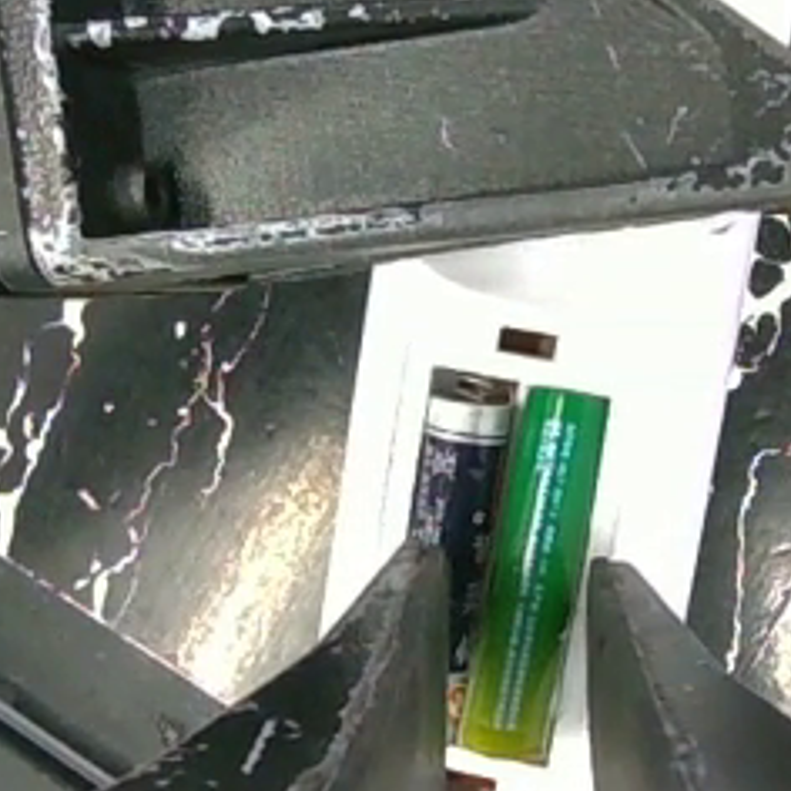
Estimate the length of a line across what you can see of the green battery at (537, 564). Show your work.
Actual size ~ 4.4 cm
Edge pixels: (504, 759), (568, 389)
Size in the image = sqrt((568 - 504)**2 + (759 - 389)**2) = 375 px
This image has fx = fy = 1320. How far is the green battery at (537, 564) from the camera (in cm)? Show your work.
Depth = focal length * actual size / size in the image = 1320 * 4.4 / 375 = 15.5 cm
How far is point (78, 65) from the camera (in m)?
0.131
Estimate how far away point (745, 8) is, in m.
0.148
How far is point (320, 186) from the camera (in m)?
0.141
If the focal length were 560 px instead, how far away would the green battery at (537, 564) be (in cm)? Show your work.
Depth = focal length * actual size / size in the image = 560 * 4.4 / 375 = 6.6 cm
